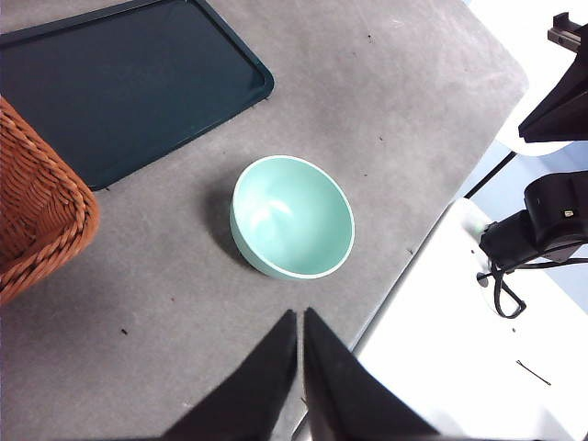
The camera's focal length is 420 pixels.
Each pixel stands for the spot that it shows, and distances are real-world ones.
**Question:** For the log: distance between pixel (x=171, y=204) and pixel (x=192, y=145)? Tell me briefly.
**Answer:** ~7.2 cm

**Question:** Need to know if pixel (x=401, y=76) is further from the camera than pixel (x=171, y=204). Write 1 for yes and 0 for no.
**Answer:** 1

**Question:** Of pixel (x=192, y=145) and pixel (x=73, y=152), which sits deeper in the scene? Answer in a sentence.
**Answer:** Pixel (x=192, y=145) is deeper.

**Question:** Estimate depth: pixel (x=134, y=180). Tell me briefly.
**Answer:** 37.3 cm from the camera.

